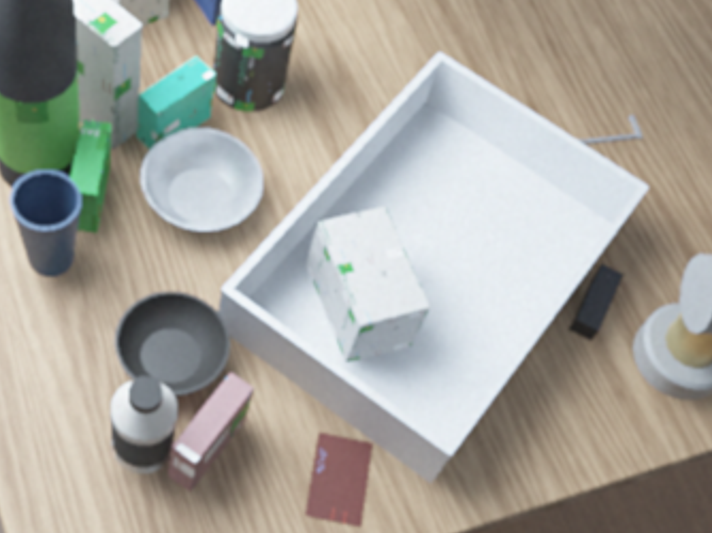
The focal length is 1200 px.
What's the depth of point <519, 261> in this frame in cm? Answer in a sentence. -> The camera sees point <519, 261> at a depth of 128.0 cm.
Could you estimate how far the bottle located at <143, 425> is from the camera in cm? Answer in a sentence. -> Measured from the camera, the bottle located at <143, 425> is 101.1 cm away.
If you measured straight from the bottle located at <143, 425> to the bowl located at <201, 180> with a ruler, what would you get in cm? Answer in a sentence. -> The vector from the bottle located at <143, 425> to the bowl located at <201, 180> has a length of 33.6 cm.
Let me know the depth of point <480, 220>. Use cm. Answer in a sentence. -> Point <480, 220> has a depth from the camera of 129.7 cm.
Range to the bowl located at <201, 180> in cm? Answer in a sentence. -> The bowl located at <201, 180> is at a depth of 125.8 cm.
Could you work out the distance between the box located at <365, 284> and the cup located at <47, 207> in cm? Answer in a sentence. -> The direct distance between the box located at <365, 284> and the cup located at <47, 207> works out to 31.8 cm.
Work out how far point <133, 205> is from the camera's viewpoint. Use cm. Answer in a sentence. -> Point <133, 205> is at a depth of 123.2 cm.
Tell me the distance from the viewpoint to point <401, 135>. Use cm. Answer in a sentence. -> Point <401, 135> appears at a camera distance of 133.5 cm.
